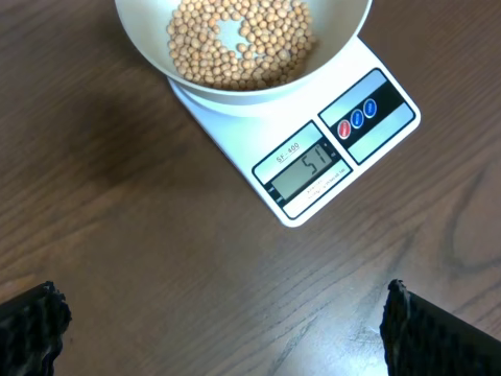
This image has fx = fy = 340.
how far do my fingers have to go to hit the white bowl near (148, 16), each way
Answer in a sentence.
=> Reaching the white bowl means the fingers travel 5.9 cm to the left, 7.6 cm up and 21.6 cm forward.
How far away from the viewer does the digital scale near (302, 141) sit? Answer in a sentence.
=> The depth at the digital scale is 28.6 cm.
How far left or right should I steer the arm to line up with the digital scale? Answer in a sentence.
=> The lateral offset of the digital scale from the gripper fingertips is 6.3 cm to the right.
